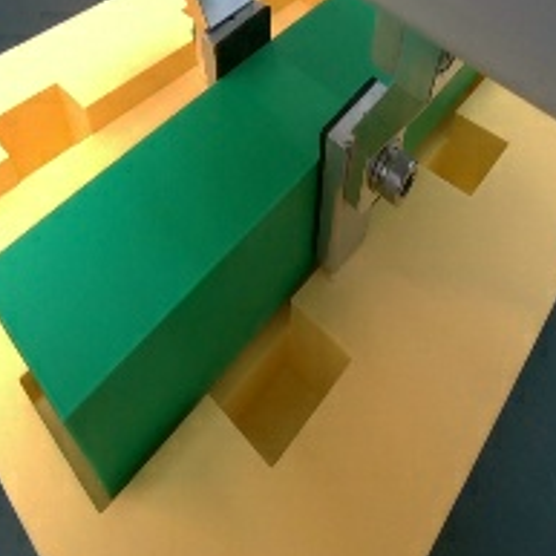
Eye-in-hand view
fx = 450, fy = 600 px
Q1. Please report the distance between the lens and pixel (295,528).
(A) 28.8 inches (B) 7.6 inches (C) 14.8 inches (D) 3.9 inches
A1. (D) 3.9 inches

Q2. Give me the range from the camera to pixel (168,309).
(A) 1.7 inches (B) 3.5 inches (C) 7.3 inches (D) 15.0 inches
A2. (B) 3.5 inches

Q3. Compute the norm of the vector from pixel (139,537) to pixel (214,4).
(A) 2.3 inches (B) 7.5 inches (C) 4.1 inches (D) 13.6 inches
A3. (C) 4.1 inches

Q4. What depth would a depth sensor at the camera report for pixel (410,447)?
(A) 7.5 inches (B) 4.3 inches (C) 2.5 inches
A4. (B) 4.3 inches

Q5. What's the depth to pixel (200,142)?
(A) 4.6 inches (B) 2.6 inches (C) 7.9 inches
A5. (A) 4.6 inches

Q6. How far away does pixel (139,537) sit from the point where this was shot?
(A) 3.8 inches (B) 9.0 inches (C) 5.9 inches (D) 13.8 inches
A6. (A) 3.8 inches

